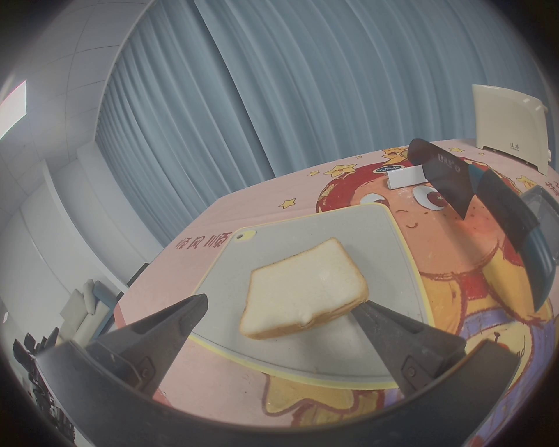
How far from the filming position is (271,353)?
93 mm

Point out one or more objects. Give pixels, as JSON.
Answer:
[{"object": "bread", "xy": [302, 288]}, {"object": "knife", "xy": [466, 186]}]

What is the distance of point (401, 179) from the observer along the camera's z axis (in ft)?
0.608

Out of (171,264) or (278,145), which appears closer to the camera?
(171,264)

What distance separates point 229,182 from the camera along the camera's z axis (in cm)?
120.7

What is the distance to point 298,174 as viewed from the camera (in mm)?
449

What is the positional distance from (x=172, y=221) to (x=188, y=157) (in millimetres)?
1159

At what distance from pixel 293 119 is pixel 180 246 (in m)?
0.867

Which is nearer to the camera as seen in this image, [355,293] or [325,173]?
[355,293]

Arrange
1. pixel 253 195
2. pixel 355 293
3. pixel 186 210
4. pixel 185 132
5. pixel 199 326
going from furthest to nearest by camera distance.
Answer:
pixel 186 210, pixel 185 132, pixel 253 195, pixel 199 326, pixel 355 293

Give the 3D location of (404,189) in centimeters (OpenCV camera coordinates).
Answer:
(18.9, -5.2, 18.5)

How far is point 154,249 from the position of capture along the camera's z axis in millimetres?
2566

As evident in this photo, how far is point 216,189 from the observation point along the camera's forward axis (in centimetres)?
130.7

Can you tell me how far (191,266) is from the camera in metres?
0.257

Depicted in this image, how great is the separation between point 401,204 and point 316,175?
0.799ft

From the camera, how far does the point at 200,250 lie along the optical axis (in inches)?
11.54

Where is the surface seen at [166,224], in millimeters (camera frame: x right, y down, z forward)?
(-1762, 22, 2019)

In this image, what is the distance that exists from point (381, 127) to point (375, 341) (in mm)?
981
